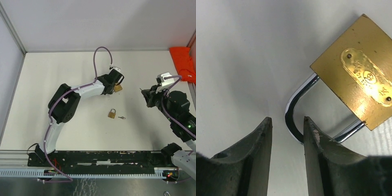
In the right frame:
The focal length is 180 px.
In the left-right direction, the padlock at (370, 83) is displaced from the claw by 5.6cm right.
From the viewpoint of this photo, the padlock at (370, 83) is 11.8cm away.
